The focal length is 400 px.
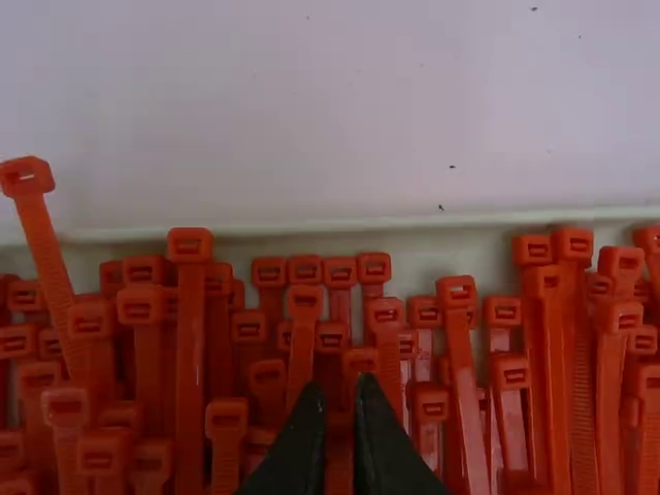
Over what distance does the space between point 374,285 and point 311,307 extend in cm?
1.8

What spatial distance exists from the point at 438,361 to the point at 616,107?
0.102m

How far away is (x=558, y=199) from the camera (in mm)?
125

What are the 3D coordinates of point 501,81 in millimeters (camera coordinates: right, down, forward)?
(52, -54, 127)

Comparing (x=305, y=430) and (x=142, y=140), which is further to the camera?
(x=142, y=140)

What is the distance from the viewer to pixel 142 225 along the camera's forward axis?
0.113 meters

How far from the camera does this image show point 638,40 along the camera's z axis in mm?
133

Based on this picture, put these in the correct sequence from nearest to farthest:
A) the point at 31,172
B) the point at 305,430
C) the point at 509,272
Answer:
the point at 305,430 < the point at 31,172 < the point at 509,272

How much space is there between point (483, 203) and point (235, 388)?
88 millimetres

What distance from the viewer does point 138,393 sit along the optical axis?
0.093 metres

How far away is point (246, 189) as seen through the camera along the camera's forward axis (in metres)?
0.117

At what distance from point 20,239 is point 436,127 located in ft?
0.387

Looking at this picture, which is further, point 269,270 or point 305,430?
point 269,270

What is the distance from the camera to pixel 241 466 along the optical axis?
9.4 centimetres

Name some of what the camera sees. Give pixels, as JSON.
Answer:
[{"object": "ties", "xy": [299, 308]}]

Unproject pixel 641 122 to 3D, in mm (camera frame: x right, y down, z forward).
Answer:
(99, -42, 130)

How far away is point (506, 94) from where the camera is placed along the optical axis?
127 mm

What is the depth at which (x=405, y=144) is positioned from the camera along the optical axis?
122mm
